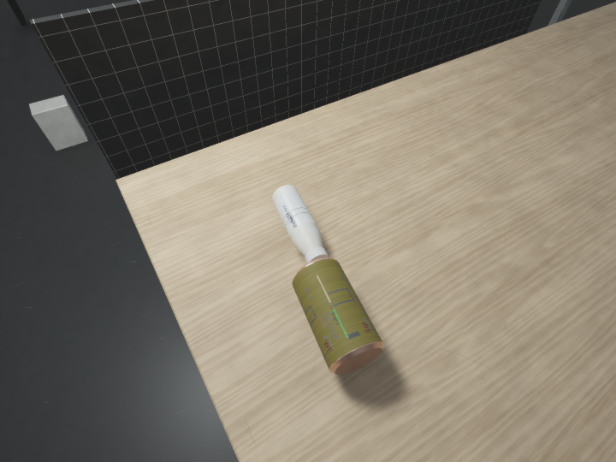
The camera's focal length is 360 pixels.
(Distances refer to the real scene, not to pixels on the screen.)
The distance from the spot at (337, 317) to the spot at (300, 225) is 15.6 centimetres.
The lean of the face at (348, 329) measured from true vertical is 84°.
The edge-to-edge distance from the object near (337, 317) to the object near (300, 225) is 2.1 centimetres.
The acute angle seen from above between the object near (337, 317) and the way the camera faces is 23°.
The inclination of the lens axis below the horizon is 52°.
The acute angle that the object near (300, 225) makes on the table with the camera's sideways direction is 68°.
